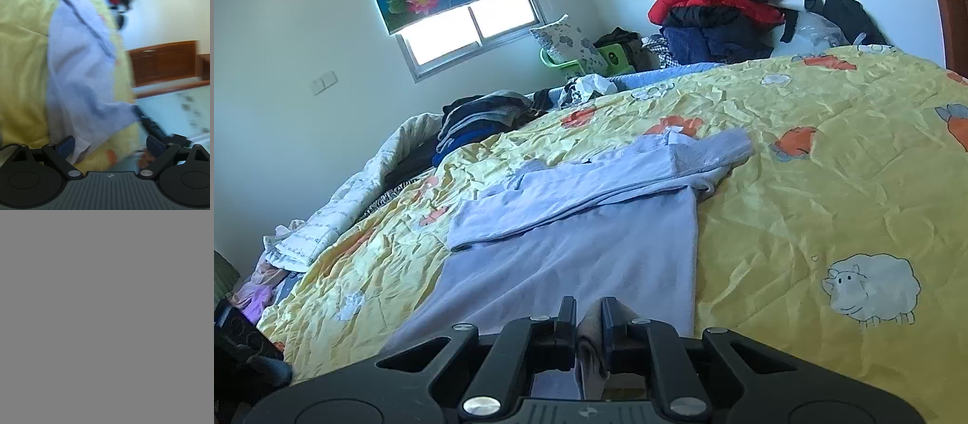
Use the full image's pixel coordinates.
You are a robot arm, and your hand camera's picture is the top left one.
Query: Straight-line distance, point <185, 88> to the wooden door at pixel <163, 61>?
Result: I'd say 1.149 meters.
Query: Can you tell how far the shirt at pixel <79, 72> is from the camera?
Result: It's about 0.196 meters away.
Query: Depth estimate for the wooden door at pixel <163, 61>, please.
Result: 2.317 meters, roughly.
Query: distance from camera to point <88, 65>?
Result: Close to 0.238 meters.
